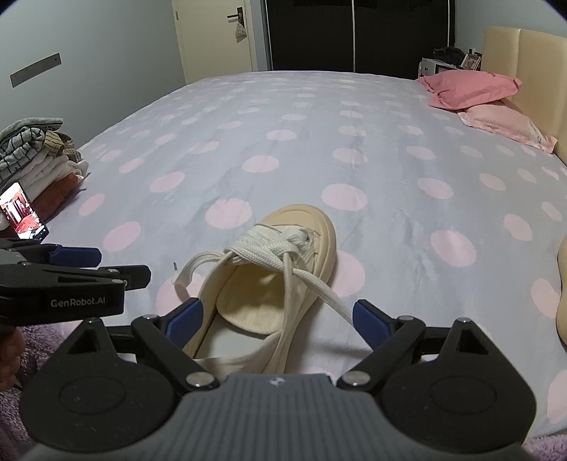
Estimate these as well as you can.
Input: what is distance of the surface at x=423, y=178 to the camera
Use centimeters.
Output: 44.0 cm
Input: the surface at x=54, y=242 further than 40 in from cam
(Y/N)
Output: N
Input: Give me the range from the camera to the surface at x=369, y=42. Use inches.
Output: 70.4 in
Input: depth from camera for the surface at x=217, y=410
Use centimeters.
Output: 4.6 cm
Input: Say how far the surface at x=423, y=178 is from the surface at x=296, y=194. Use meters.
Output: 0.250 m
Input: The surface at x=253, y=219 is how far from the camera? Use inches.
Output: 15.0 in
